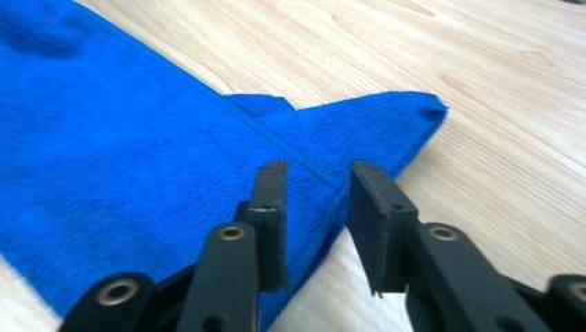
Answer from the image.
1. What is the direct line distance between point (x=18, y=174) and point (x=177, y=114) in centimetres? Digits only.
7.7
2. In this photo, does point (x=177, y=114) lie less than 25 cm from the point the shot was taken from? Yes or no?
Yes
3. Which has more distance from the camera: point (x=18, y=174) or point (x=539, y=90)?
point (x=539, y=90)
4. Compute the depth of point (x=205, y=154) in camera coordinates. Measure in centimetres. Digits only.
15.5
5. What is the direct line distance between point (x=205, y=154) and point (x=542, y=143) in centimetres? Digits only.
18.5
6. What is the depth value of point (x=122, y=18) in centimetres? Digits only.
22.6
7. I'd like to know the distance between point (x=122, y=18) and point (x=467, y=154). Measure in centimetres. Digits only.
25.6
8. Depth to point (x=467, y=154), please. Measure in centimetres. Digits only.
16.3
